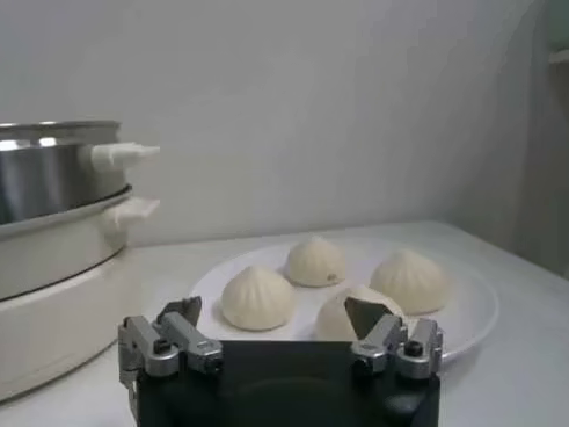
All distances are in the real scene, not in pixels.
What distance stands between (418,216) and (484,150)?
0.178 meters

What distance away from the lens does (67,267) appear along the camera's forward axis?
12.03 inches

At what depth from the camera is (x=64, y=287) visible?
302 mm

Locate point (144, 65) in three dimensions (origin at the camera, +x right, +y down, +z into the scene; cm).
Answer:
(-23.3, -24.5, 61.2)

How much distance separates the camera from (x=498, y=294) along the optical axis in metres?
0.451

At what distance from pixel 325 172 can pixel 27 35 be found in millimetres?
536

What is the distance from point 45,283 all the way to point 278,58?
514 millimetres

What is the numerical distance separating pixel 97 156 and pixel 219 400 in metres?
0.266

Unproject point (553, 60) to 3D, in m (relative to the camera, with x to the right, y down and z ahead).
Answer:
(0.493, -0.281, 0.734)

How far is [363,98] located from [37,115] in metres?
0.560

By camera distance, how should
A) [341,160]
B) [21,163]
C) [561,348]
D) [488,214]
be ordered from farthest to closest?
1. [488,214]
2. [341,160]
3. [561,348]
4. [21,163]

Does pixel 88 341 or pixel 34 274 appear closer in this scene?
pixel 34 274

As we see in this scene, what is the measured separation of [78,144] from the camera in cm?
30.7

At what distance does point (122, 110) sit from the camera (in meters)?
0.627

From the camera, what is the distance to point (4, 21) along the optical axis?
0.547 meters

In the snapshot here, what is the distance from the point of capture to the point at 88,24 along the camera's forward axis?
0.571 m

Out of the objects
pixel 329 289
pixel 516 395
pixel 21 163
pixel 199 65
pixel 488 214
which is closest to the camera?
pixel 21 163

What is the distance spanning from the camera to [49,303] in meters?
0.290

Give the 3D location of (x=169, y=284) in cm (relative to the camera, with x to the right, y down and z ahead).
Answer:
(-16.4, 10.2, 53.0)

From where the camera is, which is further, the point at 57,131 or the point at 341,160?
the point at 341,160

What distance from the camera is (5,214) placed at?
0.257m

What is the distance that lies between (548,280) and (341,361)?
0.431 meters

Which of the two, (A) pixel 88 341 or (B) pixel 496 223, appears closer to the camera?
(A) pixel 88 341
